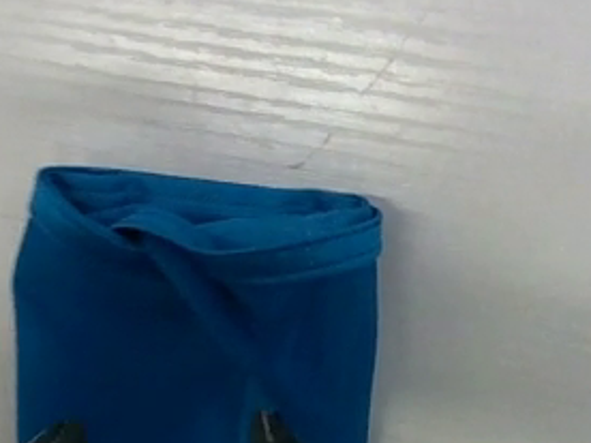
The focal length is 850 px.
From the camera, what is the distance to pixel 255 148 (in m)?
0.195

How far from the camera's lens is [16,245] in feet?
0.697

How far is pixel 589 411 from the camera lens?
0.598 ft

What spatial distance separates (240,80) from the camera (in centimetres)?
19.5

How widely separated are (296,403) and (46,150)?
88mm

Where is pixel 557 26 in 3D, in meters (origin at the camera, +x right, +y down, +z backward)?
(0.051, -0.038, -0.179)

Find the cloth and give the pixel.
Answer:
(191, 311)

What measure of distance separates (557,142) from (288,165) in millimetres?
56

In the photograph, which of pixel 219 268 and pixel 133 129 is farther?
pixel 133 129

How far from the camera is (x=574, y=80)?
7.03 inches

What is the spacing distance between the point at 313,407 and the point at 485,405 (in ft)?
0.123

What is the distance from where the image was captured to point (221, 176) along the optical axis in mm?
198

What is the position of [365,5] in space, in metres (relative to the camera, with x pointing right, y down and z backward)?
(0.014, -0.045, -0.187)

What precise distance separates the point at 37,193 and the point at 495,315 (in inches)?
4.16

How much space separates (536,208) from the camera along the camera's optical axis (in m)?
0.182

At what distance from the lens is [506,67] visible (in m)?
0.181

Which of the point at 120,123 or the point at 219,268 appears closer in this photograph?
the point at 219,268
